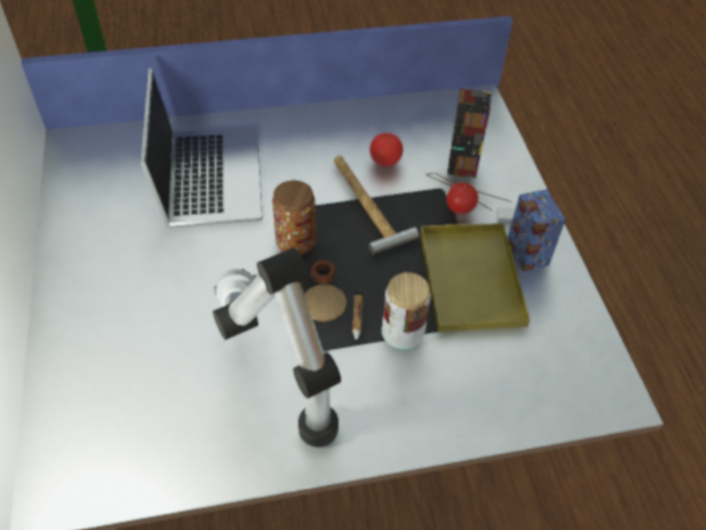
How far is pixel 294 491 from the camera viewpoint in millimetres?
1318

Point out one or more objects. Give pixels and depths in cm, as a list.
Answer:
- hammer (374,212): 169.4 cm
- box (535,230): 152.9 cm
- jar (294,215): 154.1 cm

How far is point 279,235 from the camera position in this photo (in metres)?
1.605

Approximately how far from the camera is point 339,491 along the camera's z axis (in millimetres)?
2145

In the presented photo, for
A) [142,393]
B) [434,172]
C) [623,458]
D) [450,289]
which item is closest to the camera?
[142,393]

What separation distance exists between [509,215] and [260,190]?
22.38 inches

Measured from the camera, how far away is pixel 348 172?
5.810ft

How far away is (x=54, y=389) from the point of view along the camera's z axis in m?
1.427

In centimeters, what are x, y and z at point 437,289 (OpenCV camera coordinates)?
(17.6, 5.0, 158.9)

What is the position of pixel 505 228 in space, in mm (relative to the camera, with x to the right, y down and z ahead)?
(336, -80, 1674)

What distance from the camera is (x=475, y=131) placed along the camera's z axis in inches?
66.95

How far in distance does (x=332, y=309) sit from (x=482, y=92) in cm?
59.5

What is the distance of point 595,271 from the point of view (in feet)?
8.774

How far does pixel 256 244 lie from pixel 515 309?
570 mm

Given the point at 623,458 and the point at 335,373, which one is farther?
the point at 623,458

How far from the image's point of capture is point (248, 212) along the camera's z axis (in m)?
1.705

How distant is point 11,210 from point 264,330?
549mm

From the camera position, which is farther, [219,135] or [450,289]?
[219,135]
